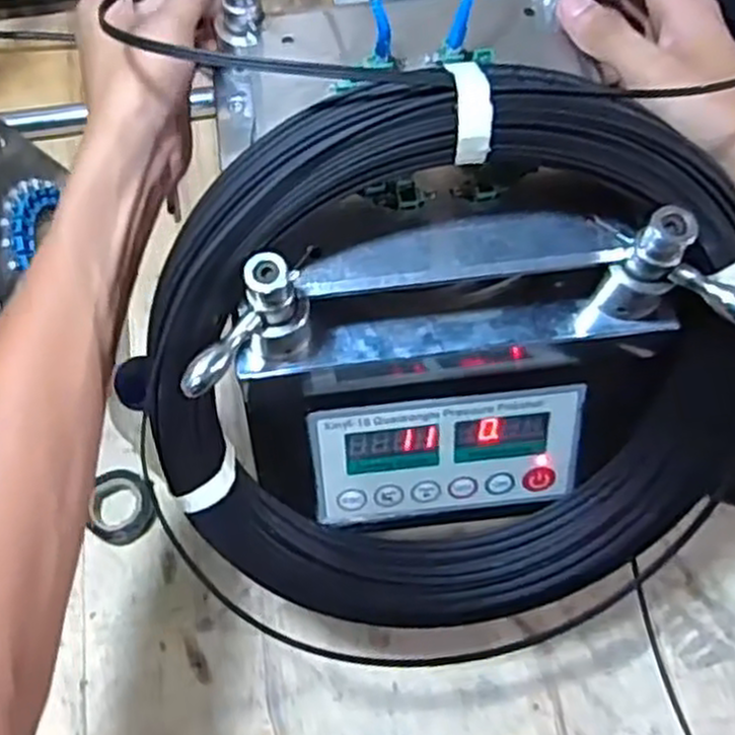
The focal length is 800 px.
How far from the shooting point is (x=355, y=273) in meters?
0.371

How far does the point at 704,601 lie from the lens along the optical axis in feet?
1.943

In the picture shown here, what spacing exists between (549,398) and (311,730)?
287 millimetres

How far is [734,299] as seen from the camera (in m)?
0.368

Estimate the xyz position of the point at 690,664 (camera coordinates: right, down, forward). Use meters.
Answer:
(0.219, 0.202, 0.578)

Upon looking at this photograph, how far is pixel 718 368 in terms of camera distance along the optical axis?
0.436m

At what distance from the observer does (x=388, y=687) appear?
56.5 cm

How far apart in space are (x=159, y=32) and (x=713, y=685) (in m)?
0.542

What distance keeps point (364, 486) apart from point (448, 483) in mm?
50

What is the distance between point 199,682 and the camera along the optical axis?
0.560 m

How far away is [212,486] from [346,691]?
236 mm

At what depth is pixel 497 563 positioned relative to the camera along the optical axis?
47.7cm

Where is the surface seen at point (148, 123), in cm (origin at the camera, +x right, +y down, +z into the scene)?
(-10.8, -12.1, 38.0)

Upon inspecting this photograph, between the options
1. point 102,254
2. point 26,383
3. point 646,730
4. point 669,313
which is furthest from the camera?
point 646,730

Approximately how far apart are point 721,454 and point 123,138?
35.5 centimetres

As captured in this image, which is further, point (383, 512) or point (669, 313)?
point (383, 512)

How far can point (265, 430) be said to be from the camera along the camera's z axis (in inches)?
17.36

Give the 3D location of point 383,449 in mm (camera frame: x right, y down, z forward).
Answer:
(8, 46, 459)

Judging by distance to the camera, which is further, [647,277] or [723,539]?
[723,539]

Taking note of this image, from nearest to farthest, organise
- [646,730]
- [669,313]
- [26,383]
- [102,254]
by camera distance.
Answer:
1. [26,383]
2. [102,254]
3. [669,313]
4. [646,730]

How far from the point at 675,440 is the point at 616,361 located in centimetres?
5.4

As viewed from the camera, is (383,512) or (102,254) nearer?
(102,254)

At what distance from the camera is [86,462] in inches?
13.63
